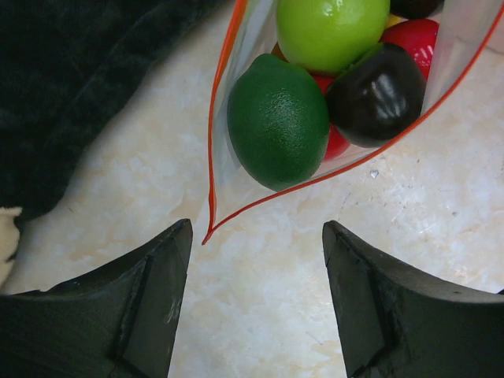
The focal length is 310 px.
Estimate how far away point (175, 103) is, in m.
0.35
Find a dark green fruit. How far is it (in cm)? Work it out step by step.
Location: (277, 122)
Endpoints: (230, 91), (324, 156)
Apparent span = sqrt((324 - 230)**2 + (156 - 91)**2) = 114 px
True span ~ 7.1 cm
Distance = focal length * true span / apparent span = 310 * 7.1 / 114 = 19.3 cm
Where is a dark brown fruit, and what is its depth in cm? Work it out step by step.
Location: (376, 94)
Endpoints: (351, 66), (404, 129)
Apparent span = sqrt((404 - 351)**2 + (129 - 66)**2) = 82 px
True span ~ 5.0 cm
Distance = focal length * true span / apparent span = 310 * 5.0 / 82 = 18.9 cm
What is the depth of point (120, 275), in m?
0.08
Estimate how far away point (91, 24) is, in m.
0.25
